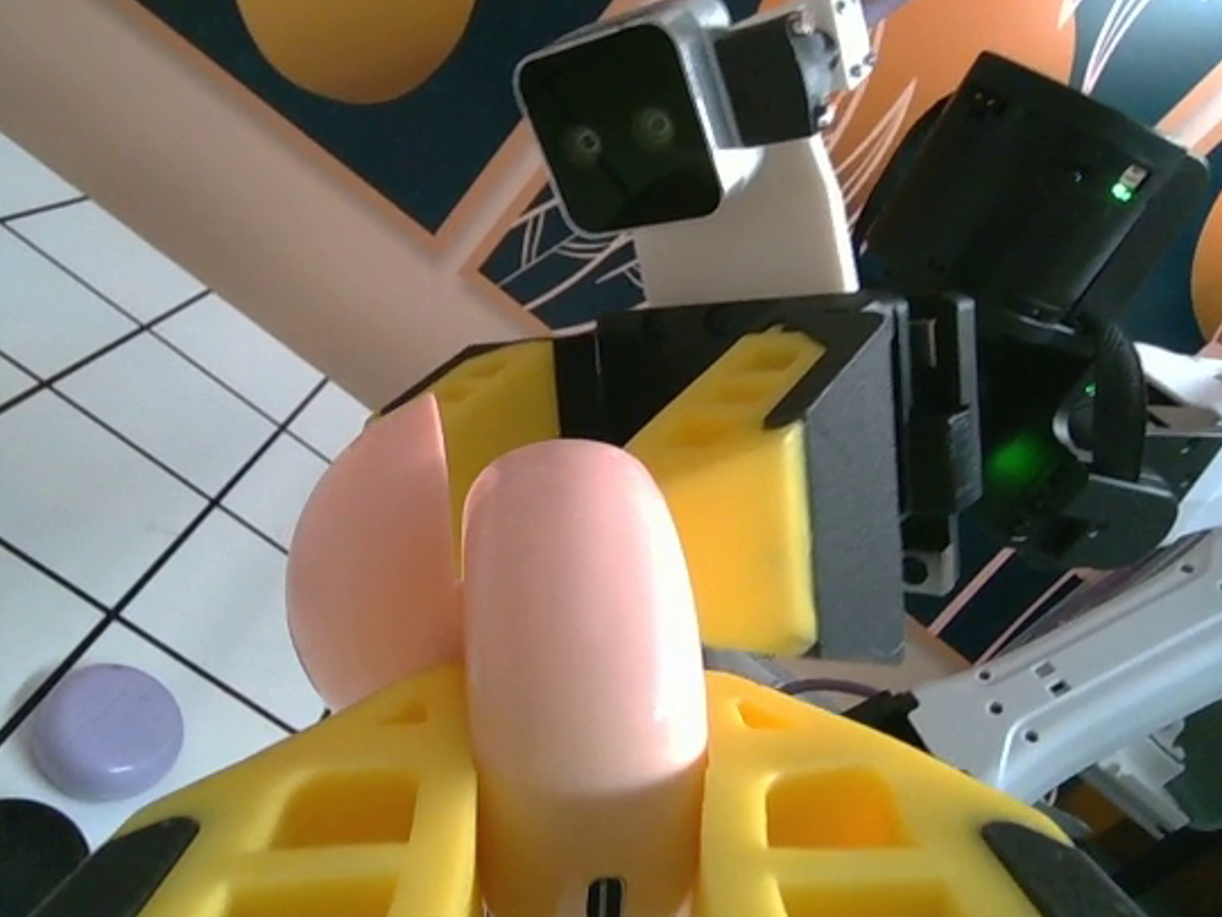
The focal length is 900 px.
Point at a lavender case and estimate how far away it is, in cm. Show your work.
Position in the image: (105, 732)
Endpoints: (56, 683), (157, 784)
Apparent size = √((157 − 56)² + (784 − 683)²) = 143 px
Physical size ≈ 5.0 cm
Distance = focal length × physical size / apparent size = 900 × 5.0 / 143 = 31.5 cm
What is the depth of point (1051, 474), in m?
0.255
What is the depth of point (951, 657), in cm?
76.3
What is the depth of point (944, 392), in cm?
17.2
